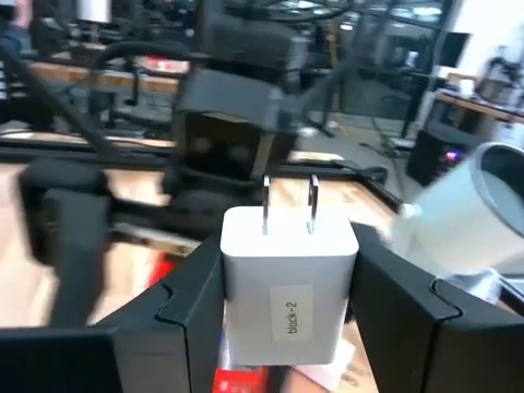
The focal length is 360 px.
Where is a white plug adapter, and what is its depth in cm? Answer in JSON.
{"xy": [289, 249], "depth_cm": 9.2}
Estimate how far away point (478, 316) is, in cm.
5.9
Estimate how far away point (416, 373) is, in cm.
6.6
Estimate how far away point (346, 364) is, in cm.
29.4
